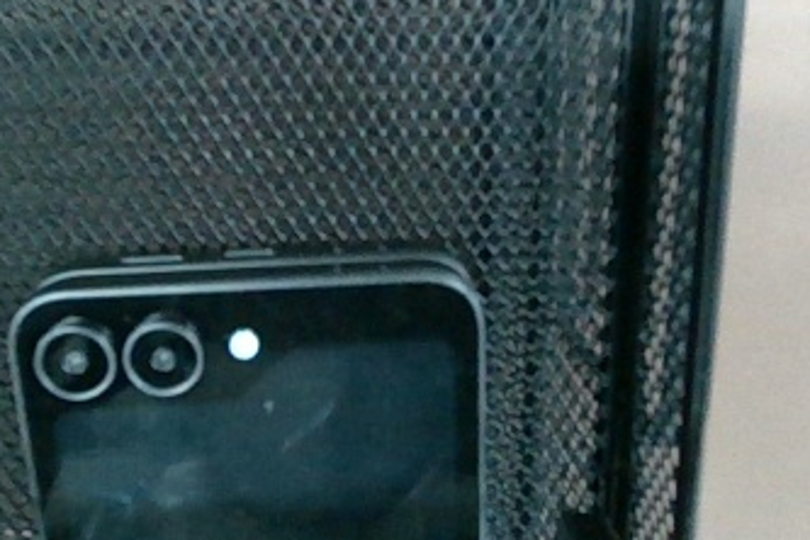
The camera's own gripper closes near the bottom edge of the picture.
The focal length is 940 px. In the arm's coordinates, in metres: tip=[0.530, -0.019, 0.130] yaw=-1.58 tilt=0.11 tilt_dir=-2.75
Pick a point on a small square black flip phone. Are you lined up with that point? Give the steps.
Small square black flip phone: at (249, 495)
Spot straight below the gripper: (287, 533)
Error right in the picture ≈ -0.005 m
Error up in the picture ≈ 0.015 m
Picture right, in the arm's axes = (cos(yaw), sin(yaw)) = (cos(-1.58), sin(-1.58)) = (-0.009, -1.000)
Picture up, in the arm's axes = (-sin(yaw), cos(yaw)) = (1.000, -0.009)
Move = error right × picture right + error up × picture up = -0.005 × (-0.009, -1.000) + 0.015 × (1.000, -0.009) = (0.015, 0.005) m
Goal = tip + move = (0.530, -0.019) + (0.015, 0.005) = (0.545, -0.014) m
Distance to move = √(0.015² + 0.005²) = 0.016 m
Lined up (within 0.02 m)? 0.016 < 0.02, so yes
